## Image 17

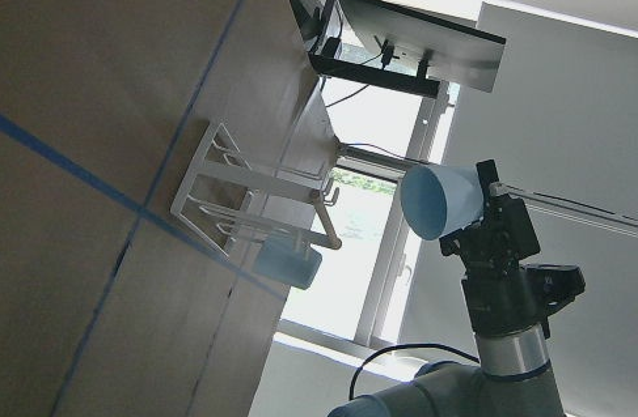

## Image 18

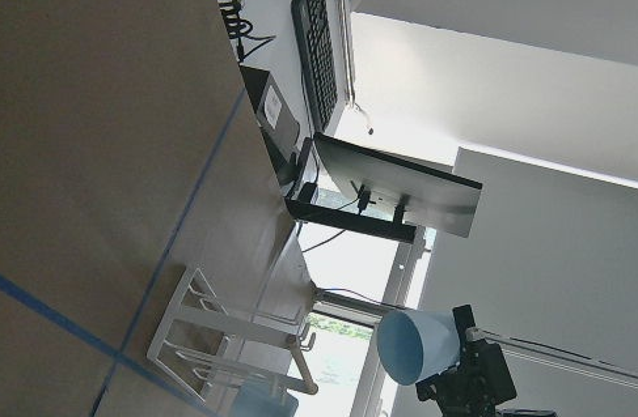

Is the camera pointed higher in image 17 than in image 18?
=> no
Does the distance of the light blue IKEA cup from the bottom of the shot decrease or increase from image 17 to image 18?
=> decrease
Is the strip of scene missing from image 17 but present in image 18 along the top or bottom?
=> top
